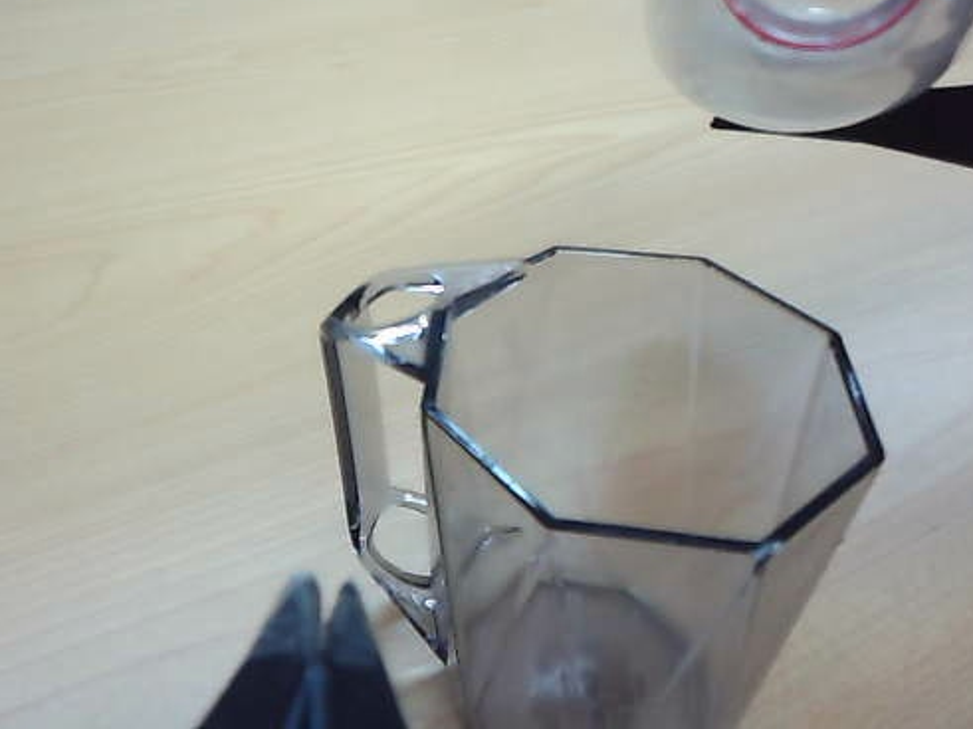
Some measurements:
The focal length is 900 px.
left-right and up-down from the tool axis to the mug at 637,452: Right 0.063 m and down 0.069 m.
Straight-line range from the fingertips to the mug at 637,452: 0.140 m.
